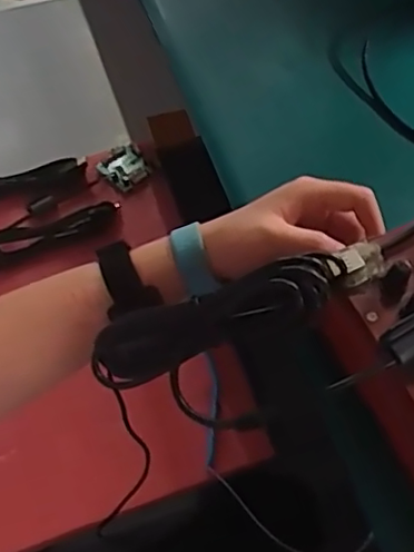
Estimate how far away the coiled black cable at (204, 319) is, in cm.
37.8
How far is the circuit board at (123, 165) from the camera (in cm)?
81.3
